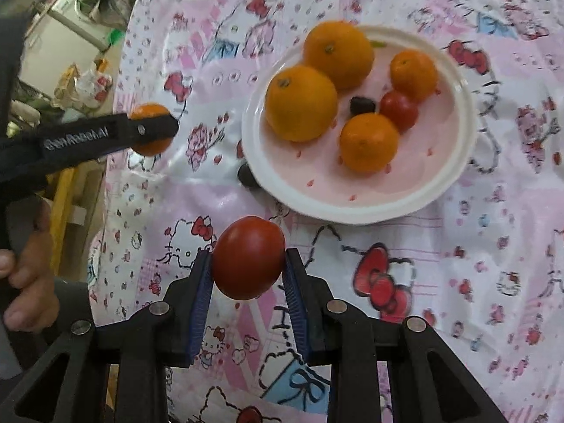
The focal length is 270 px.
### If a pointer landed on the red tomato @ x=250, y=250 when it was meant for the small dark fruit @ x=361, y=105, which direction would correct it, left or right?
Right.

### If the screen darkens row by row starting at the bottom, which of the small dark fruit @ x=361, y=105 or the red tomato @ x=250, y=250 goes dark first?
The red tomato.

### Sweeping your gaze from the left side of the picture, which of the small dark fruit @ x=361, y=105 or the red tomato @ x=250, y=250 would you notice earlier?
The red tomato.

### In top-left-origin pixel coordinates, would checking whether the y of the small dark fruit @ x=361, y=105 exceeds the y of the red tomato @ x=250, y=250 return true?
No.

### Under the convention that brightness falls off with distance from the lens in a depth image, which object shows up more dimly, the red tomato @ x=250, y=250 or the small dark fruit @ x=361, y=105?
The small dark fruit.

